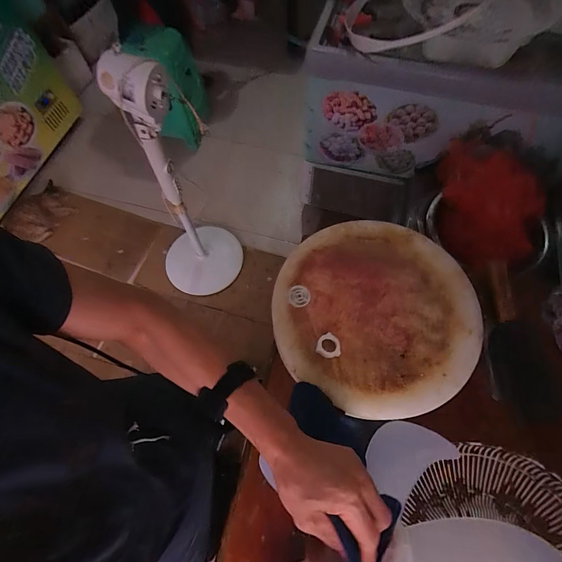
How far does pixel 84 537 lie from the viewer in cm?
26.4

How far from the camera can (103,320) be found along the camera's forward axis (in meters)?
0.339

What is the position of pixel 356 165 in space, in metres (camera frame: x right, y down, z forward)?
(0.321, -0.492, 1.354)

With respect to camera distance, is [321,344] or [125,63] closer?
[321,344]

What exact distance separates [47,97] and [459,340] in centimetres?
225.1

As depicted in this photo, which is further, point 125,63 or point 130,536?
point 125,63

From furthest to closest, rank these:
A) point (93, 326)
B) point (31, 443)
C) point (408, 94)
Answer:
point (408, 94)
point (93, 326)
point (31, 443)

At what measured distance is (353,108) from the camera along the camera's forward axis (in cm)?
112.7

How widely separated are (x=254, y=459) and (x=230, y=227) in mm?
1295

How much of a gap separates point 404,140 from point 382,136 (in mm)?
83

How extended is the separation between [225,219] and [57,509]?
156.3 centimetres

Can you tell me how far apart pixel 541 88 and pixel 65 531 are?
133.5cm

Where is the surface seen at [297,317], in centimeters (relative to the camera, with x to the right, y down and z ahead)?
(3.3, 7.5, 64.9)

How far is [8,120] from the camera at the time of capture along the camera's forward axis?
61.47 inches

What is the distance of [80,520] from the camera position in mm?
261

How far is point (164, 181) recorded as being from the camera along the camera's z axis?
1091mm

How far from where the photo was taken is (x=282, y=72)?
7.243 feet

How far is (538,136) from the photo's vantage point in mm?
1063

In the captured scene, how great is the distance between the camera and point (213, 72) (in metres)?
2.375

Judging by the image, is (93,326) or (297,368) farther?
(297,368)

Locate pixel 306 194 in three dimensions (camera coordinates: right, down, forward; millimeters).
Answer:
(131, -443, 1629)

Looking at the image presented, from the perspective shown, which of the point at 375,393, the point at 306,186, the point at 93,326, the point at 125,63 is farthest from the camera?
the point at 306,186

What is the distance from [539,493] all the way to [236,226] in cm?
149.6
